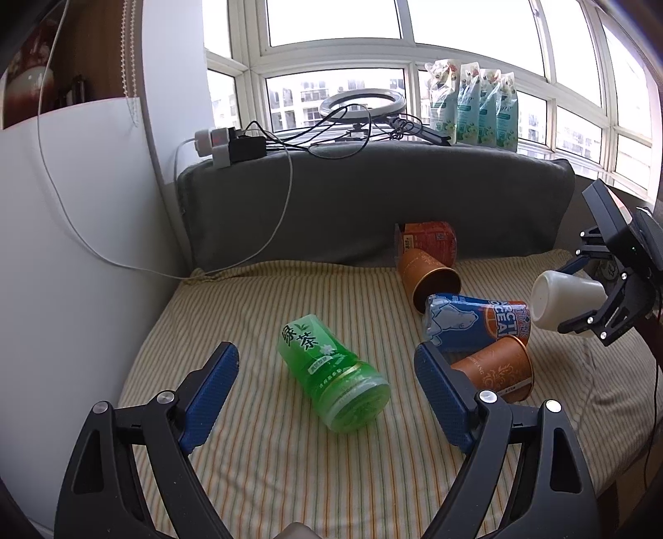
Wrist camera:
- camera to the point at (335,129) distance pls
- 612 millimetres or so.
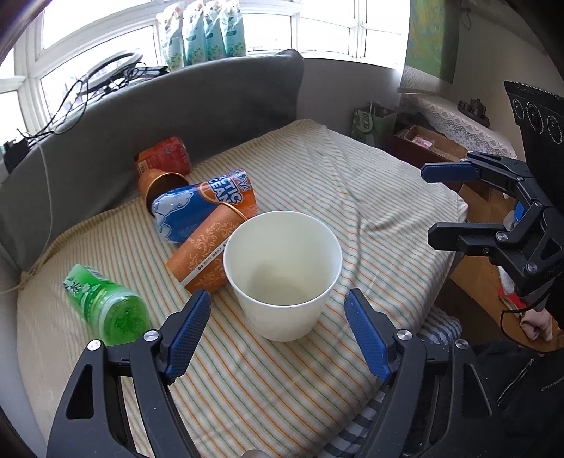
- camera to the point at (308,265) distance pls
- 178 millimetres or so.
